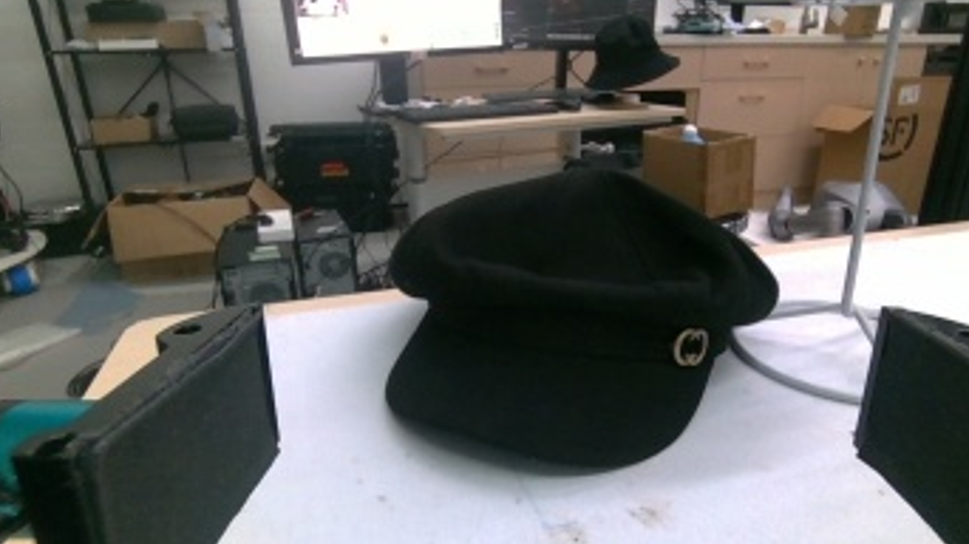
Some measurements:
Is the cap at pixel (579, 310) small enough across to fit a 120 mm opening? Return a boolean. False
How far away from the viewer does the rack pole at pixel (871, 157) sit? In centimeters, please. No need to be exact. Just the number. 34
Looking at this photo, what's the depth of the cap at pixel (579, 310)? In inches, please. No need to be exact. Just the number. 12
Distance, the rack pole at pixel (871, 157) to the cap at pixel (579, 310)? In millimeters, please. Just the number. 195
